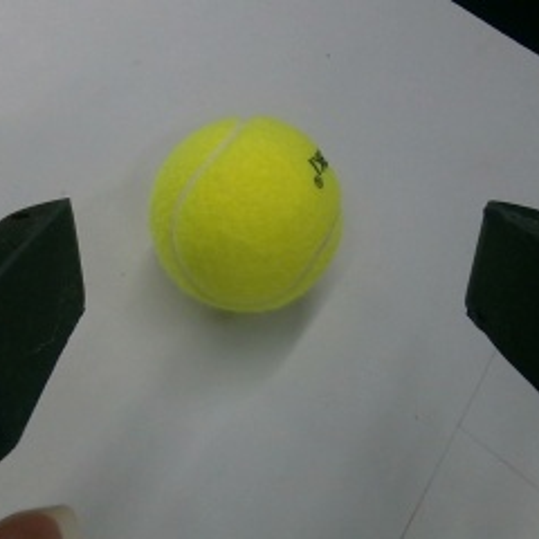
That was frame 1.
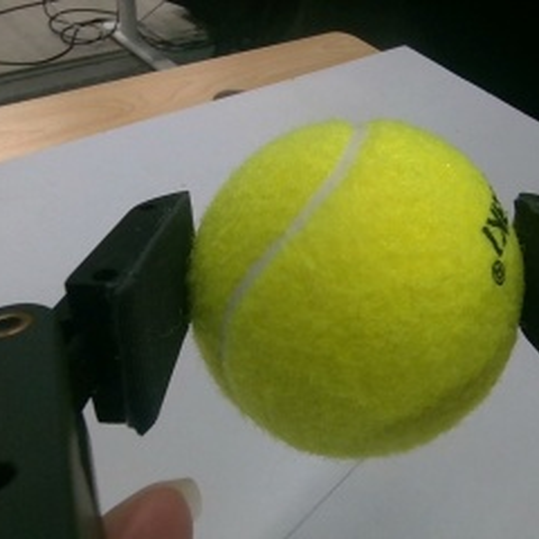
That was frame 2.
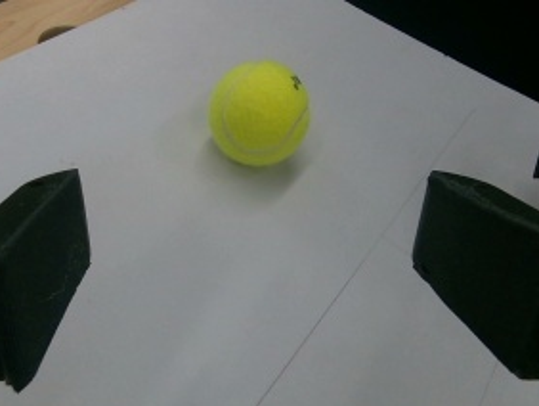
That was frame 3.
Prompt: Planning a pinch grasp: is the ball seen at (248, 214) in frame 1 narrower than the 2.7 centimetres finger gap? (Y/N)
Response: N.

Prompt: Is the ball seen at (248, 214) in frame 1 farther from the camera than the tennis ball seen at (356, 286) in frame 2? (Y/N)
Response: Y.

